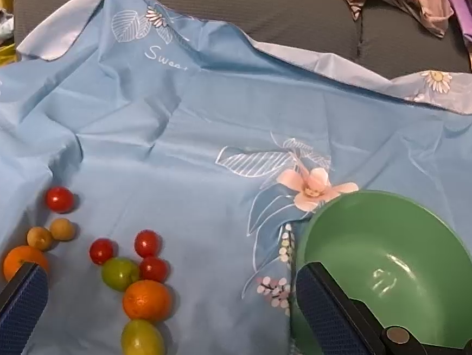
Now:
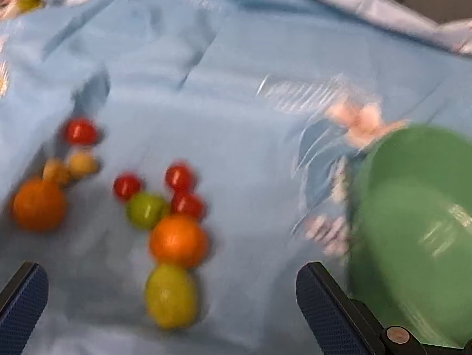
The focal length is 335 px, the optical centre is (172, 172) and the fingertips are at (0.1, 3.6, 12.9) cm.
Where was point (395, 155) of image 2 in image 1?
[336, 219]
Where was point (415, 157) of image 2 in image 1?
[356, 219]
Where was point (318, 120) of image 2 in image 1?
[270, 186]
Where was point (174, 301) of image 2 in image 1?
[145, 348]
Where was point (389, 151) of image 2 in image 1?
[331, 216]
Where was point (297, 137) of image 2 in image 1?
[250, 203]
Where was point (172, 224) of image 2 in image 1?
[142, 285]
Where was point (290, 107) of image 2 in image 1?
[246, 172]
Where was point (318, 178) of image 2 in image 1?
[267, 240]
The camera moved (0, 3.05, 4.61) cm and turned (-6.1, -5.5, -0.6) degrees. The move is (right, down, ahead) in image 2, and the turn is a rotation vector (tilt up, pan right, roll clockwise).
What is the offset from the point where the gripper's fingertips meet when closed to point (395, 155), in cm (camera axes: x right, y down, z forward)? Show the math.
In image 1: (336, 219)
Lens distortion: too large to triangulate
Depth by eye: about 23.6 cm
Right of the camera: about 18.7 cm
Down from the camera: about -1.4 cm
Offset = (right, down, depth) - fingertips = (18.7, -1.4, 23.6) - (0.1, 3.6, 12.9) = (18.6, -5.0, 10.7) cm
Between the fingers? no
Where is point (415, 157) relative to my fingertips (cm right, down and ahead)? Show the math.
In image 1: (356, 219)
Lens distortion: too large to triangulate
Depth by eye: about 24.2 cm
Right of the camera: about 21.7 cm
Down from the camera: about -1.3 cm
Offset = (right, down, depth) - fingertips = (21.7, -1.3, 24.2) - (0.1, 3.6, 12.9) = (21.6, -4.9, 11.3) cm
Between the fingers? no
